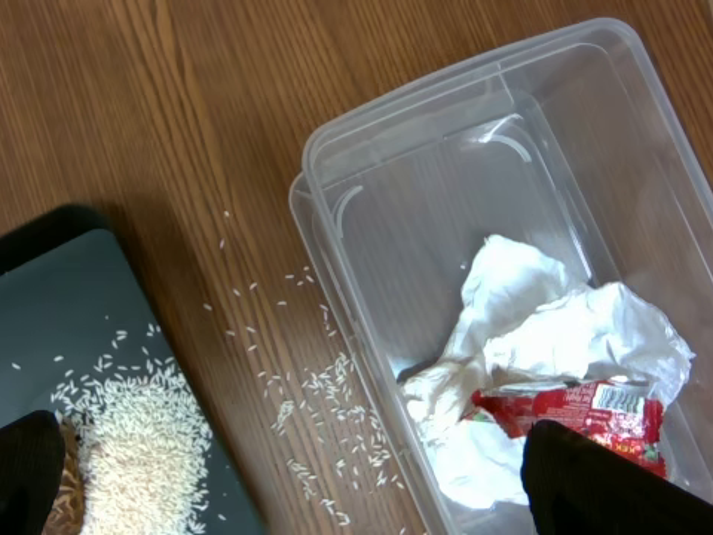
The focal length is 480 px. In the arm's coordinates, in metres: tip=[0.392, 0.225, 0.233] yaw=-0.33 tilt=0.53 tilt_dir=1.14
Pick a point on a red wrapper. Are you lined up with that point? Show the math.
Red wrapper: pixel (599, 407)
Spot straight below the gripper: (274, 343)
Offset right in the image: about 0.201 m
Offset up in the image: about -0.035 m
Image right, in the arm's axes = (cos(yaw), sin(yaw)) = (cos(-0.33), sin(-0.33)) = (0.946, -0.324)
Image up, in the arm's axes = (-sin(yaw), cos(yaw)) = (0.324, 0.946)
Move = offset right * image right + offset up * image up = 0.201 * (0.946, -0.324) + (-0.035) * (0.324, 0.946) = (0.179, -0.098) m
New position = tip + move = (0.392, 0.225) + (0.179, -0.098) = (0.571, 0.127) m
Distance to move = sqrt(0.179^2 + (-0.098)^2) = 0.204 m
Lined up (within 0.02 m)? 0.204 >= 0.02, so no
